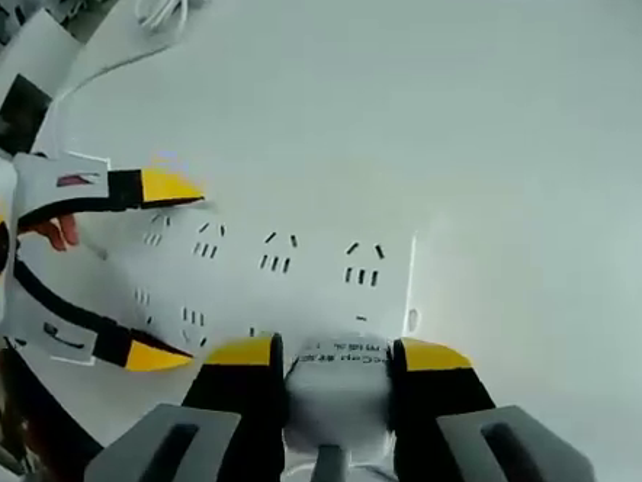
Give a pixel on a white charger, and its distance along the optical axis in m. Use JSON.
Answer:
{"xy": [340, 389], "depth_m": 0.084}

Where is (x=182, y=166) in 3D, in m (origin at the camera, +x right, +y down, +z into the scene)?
(-0.112, -0.057, 0.223)

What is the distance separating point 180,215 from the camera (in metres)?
0.186

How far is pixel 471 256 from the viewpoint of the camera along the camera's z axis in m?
0.166

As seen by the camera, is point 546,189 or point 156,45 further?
point 156,45

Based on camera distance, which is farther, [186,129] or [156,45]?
[156,45]

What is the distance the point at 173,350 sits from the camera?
0.553ft

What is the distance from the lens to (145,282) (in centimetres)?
18.0

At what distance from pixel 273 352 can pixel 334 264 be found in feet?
0.223

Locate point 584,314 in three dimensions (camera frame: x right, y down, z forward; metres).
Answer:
(0.167, 0.054, 0.140)

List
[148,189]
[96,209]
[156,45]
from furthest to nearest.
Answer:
[156,45], [148,189], [96,209]

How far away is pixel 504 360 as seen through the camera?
14.8 cm

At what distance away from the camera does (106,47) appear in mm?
316

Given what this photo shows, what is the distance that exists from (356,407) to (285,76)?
9.02 inches

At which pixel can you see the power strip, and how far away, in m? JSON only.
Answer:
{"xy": [281, 253], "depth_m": 0.162}

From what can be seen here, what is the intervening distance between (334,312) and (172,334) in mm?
105

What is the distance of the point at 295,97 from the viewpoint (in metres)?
0.212

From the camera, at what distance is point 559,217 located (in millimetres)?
155

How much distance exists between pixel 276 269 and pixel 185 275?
0.059 m
